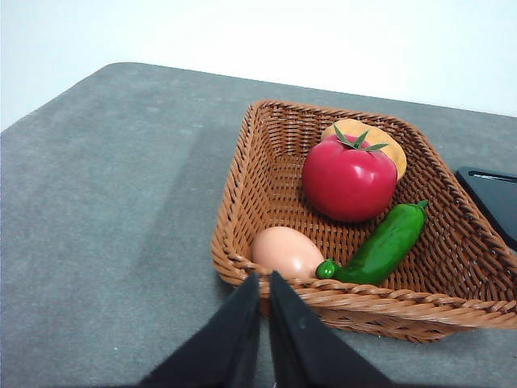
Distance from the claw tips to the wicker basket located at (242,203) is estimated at 5.6 in.
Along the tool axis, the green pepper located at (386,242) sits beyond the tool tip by 5.6 in.
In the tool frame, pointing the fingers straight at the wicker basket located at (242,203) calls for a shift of 0.7 in left and 1.0 in down.
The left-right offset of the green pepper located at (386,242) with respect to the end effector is 3.6 in right.
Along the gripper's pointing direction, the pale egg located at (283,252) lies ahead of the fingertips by 4.3 in.
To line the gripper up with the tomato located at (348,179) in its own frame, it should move 2.7 in right and 0.9 in down.
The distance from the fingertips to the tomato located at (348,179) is 7.7 in.
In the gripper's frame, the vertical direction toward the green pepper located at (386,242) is down.
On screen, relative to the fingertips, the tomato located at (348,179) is higher.
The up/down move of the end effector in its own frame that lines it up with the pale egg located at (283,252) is 2.0 in down.
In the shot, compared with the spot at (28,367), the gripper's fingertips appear higher.
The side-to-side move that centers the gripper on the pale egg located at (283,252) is 0.5 in right.
